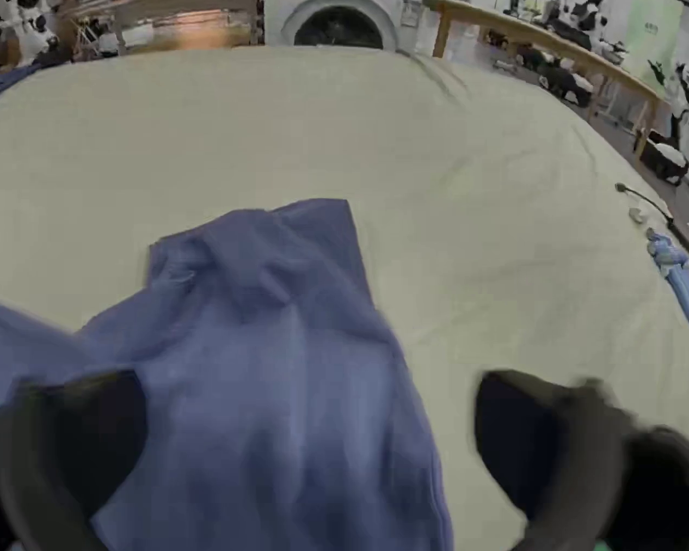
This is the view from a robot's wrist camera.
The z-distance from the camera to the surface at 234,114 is 34.7cm.
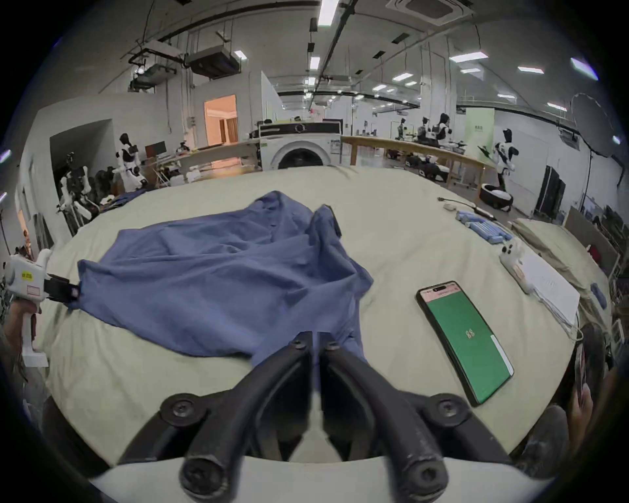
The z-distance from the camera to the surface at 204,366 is 14.1cm.
